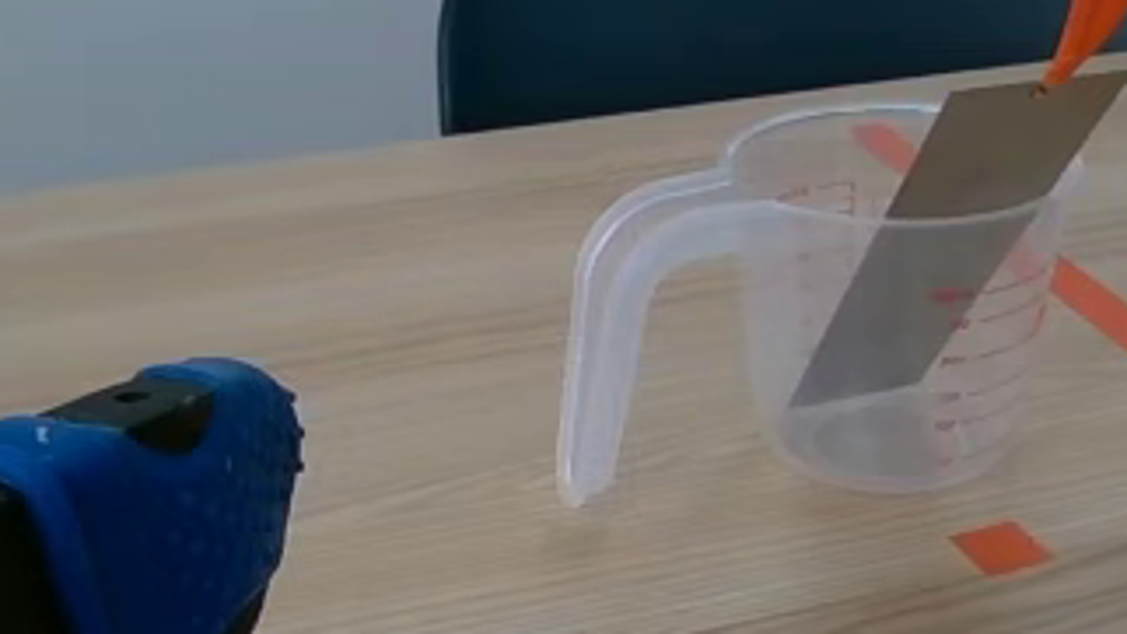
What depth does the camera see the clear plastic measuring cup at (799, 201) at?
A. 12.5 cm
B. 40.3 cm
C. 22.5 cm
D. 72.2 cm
B
